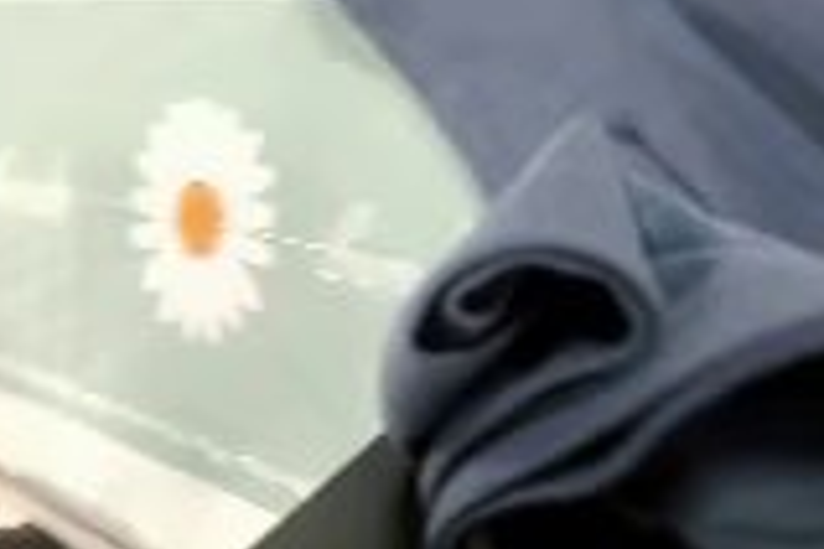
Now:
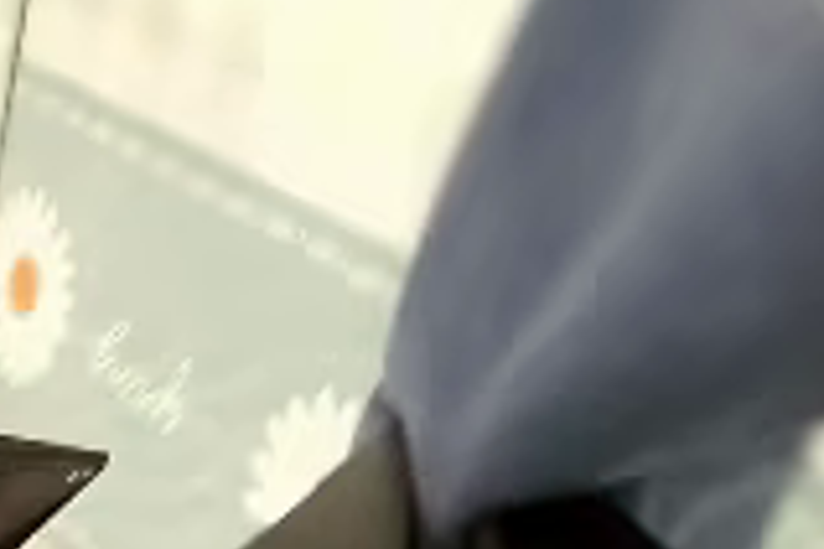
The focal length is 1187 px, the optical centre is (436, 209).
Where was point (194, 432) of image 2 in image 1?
[81, 209]
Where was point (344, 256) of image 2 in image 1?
out of view
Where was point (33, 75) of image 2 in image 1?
out of view
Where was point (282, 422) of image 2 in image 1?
[153, 154]
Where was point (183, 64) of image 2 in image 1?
out of view
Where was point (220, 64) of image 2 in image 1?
out of view
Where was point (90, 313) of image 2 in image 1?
out of view
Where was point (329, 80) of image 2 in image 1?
out of view
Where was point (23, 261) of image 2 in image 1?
out of view
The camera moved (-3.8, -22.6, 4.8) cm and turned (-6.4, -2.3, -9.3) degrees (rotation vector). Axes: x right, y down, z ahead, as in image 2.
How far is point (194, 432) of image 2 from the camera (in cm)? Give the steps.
Same point in image 1: (81, 209)
Lens distortion: small
With the camera's turn undone = (81, 209) rotated by (6.4, 2.3, 9.3) degrees = (145, 24)
Disparity in y = 24 - 432 = -408 px
Pixels from centre = 24 - 209 = -185 px
Depth = (focal length × move down - pixels from centre × move ahead) / disparity = (1187 × (-22.6) - (-185) × 4.8) / (-408) = (-26826.2 - (-888)) / (-408) = -25938.2 / (-408) = 63.6 cm
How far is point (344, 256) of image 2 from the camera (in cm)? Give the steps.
Same point in image 1: out of view, so can't triangulate
Estimated depth ≈ 55.1 cm
